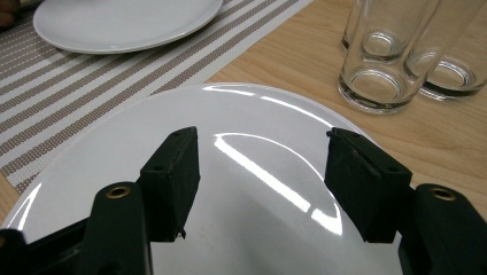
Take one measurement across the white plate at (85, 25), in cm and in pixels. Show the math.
Actual size ≈ 16.6 cm
Opposite edges: (35, 26), (201, 26)
Size in pixels = 201 − 35 = 166 px
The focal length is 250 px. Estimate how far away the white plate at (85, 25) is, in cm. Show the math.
Depth = focal length × actual size ÷ size in pixels = 250 × 16.6 ÷ 166 = 25.0 cm
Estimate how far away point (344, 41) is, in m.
0.251
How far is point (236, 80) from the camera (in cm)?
22.0
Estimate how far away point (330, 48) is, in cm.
24.9
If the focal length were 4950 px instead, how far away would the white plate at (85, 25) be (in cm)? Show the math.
Depth = focal length × actual size ÷ size in pixels = 4950 × 16.6 ÷ 166 = 495.0 cm
